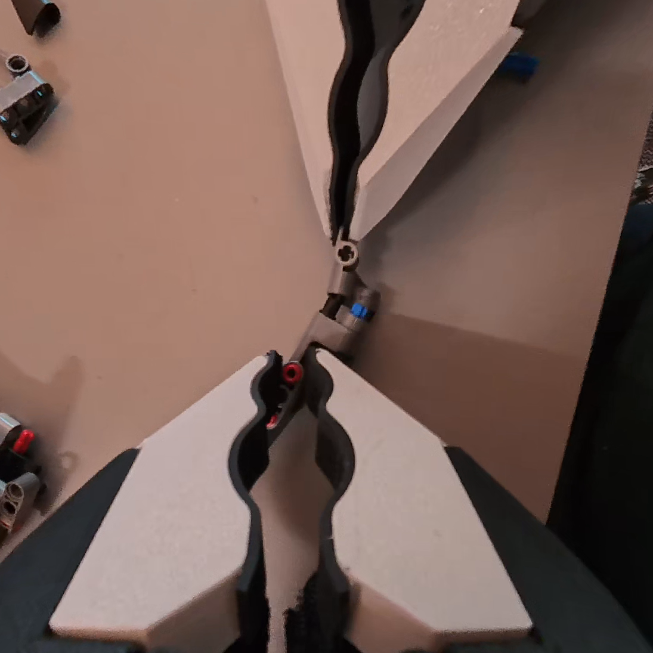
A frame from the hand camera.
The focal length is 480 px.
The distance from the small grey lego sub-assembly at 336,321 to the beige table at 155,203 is 3.4 in.
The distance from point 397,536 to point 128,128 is 7.0 in.
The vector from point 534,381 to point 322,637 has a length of 4.4 in.
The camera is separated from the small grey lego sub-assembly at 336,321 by 5.8 in.
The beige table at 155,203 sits 7.2 in from the camera.
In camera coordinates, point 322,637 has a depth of 5.9 in.
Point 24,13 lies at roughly 7.4 in from the camera.
